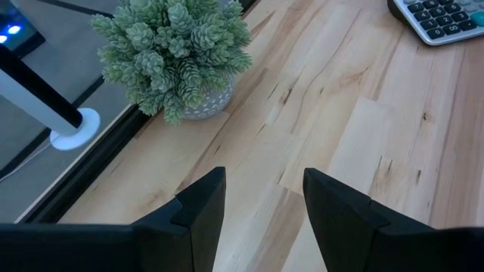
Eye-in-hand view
Input: If tape were laid horizontally from the left edge of the picture, which would it reach using less tape, the calculator seen at (446, 21) or the small potted green plant seen at (172, 55)?
Output: the small potted green plant
Input: Suppose an object were set at the exact midpoint of the calculator seen at (446, 21) and the small potted green plant seen at (172, 55). Would it show up left of the calculator seen at (446, 21) in the image?
Output: yes
